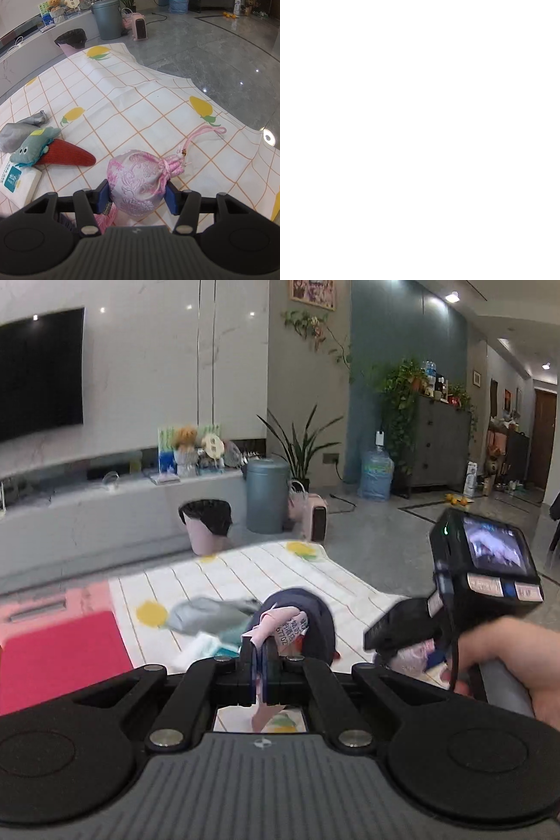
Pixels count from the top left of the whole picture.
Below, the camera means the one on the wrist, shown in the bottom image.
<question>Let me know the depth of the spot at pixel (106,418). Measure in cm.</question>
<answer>I'd estimate 144.9 centimeters.</answer>
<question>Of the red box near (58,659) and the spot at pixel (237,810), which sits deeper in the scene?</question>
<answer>Looks like the red box near (58,659).</answer>
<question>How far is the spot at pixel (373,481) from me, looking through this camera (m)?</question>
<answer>Depth: 2.443 meters.</answer>
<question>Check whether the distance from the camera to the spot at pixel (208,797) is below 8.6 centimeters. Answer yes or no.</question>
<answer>yes</answer>
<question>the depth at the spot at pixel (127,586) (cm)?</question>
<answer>49.3 centimeters from the camera.</answer>
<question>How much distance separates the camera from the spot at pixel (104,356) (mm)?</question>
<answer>1276 millimeters, roughly.</answer>
